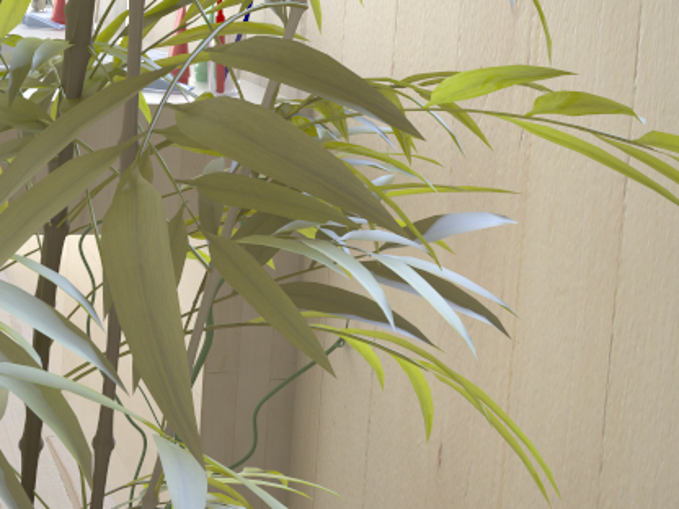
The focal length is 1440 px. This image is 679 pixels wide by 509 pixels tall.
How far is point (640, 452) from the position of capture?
3.90 ft

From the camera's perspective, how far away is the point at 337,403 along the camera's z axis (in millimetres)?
1894

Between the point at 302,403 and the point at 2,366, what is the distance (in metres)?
1.48

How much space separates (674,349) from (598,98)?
0.61 metres

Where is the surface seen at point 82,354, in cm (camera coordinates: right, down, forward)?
(-11, 4, 64)

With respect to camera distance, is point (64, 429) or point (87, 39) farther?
point (87, 39)

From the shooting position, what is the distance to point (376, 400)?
1760 mm

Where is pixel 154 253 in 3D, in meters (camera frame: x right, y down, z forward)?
(-0.06, 0.00, 0.46)

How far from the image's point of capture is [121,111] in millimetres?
1893

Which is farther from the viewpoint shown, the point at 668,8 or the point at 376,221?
the point at 668,8

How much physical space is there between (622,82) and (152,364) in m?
0.83

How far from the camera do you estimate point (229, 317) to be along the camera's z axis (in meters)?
2.01

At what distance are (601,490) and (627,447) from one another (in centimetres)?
6

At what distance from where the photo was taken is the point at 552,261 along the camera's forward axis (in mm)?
1327

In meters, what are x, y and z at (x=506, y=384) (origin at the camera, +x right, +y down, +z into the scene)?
(0.16, 0.13, 1.42)

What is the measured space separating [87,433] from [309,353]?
231 cm

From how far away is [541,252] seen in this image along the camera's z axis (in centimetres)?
135

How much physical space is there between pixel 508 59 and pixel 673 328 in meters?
0.38

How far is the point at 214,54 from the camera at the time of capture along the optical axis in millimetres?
540

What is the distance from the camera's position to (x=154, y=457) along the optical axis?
2.30 meters

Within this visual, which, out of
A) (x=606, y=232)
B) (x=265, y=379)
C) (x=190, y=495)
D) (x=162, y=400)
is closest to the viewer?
(x=162, y=400)

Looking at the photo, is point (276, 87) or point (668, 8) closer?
point (276, 87)

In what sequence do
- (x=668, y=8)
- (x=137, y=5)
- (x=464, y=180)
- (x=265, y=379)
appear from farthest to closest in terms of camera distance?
(x=265, y=379) → (x=464, y=180) → (x=668, y=8) → (x=137, y=5)
